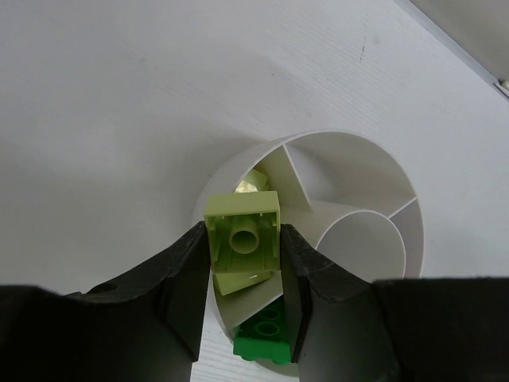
| lime-yellow brick pixel | (242, 228) |
| round white divided dish in view | yes |
| lateral correction for the green brick at pixel (266, 338) | right |
